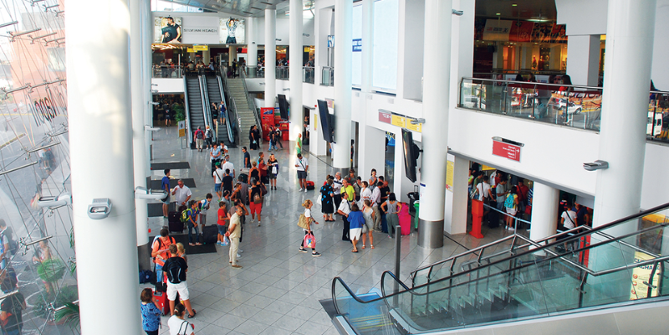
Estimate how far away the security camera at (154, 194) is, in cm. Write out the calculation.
Opposite edges: (134, 192), (169, 194)
Real size ≈ 34.5 cm
Size in the image = √((169 - 134)² + (194 - 192)²) = 35 px
Focal length ≈ 540 px
Distance = focal length · real size / size in the image = 540 · 34.5 / 35 = 532.3 cm
